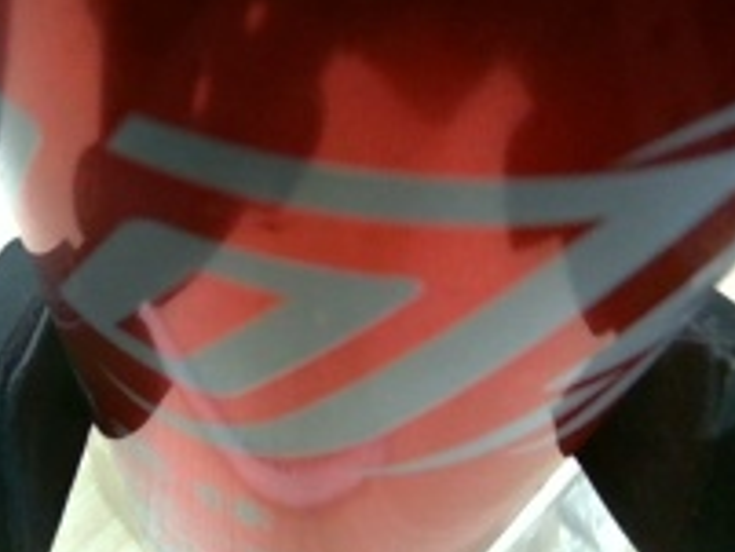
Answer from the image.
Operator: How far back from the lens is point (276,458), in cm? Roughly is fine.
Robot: About 6 centimetres from the camera.
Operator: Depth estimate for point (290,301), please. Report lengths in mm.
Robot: It's roughly 48 millimetres from the lens.
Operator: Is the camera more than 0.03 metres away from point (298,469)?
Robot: yes
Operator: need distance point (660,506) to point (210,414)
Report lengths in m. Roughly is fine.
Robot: I get 0.05 metres.
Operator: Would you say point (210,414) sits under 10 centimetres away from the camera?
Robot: yes
